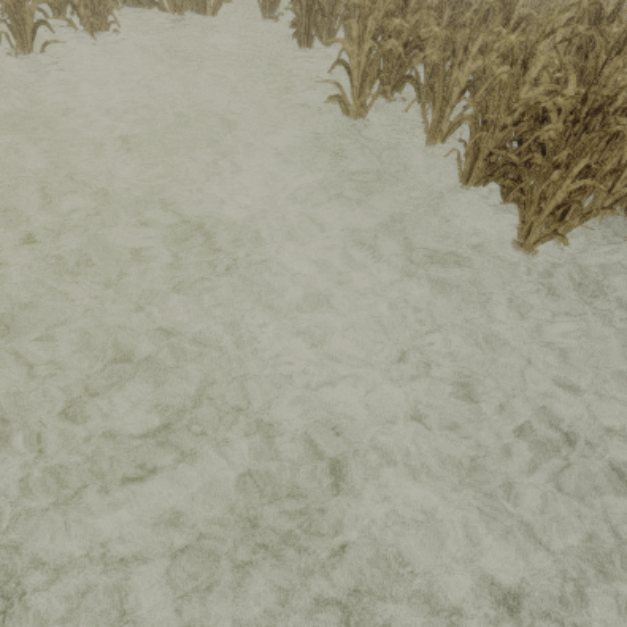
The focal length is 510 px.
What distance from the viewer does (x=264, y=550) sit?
3.17 meters

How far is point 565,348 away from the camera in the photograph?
15.0 feet

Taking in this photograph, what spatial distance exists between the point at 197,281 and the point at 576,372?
10.7 ft

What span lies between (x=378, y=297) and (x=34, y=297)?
10.2ft

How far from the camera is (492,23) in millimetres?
6599

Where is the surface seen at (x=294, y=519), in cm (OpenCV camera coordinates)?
(-14, 132, 333)

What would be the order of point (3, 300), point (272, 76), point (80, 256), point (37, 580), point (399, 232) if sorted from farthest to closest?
point (272, 76), point (399, 232), point (80, 256), point (3, 300), point (37, 580)

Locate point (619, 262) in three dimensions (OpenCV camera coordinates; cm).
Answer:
(295, -52, 544)

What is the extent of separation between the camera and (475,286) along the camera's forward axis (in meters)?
4.99

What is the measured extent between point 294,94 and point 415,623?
677 centimetres

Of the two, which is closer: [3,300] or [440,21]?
[3,300]

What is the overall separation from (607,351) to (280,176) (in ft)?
12.0

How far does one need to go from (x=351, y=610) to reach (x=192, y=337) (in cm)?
227

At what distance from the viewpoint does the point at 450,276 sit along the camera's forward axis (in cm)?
505

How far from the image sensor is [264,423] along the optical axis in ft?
12.4

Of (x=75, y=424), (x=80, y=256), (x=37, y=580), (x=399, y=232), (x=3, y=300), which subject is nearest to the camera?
(x=37, y=580)

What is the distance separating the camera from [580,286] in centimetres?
514

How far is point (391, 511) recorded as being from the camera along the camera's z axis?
136 inches

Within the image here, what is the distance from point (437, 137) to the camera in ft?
20.3

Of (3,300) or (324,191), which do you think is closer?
(3,300)

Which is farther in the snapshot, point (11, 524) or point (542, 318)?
point (542, 318)

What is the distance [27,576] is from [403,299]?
11.7 ft

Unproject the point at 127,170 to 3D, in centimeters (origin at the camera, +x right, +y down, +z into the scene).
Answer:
(-225, -172, 579)
